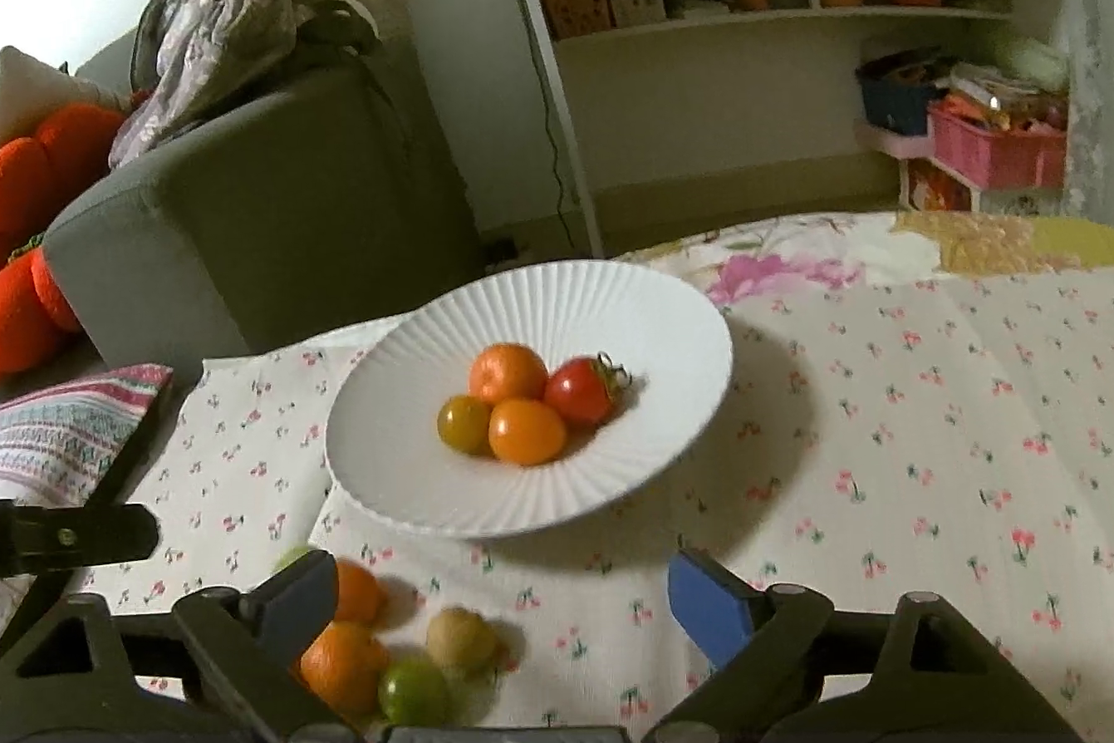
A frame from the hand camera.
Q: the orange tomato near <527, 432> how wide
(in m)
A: 0.039
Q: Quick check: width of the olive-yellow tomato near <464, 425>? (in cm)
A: 2.6
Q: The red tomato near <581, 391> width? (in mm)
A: 33
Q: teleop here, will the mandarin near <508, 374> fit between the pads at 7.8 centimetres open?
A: Yes.
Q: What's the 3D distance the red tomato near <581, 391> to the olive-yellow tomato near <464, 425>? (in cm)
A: 5.9
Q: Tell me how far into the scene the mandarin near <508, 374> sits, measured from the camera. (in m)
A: 0.313
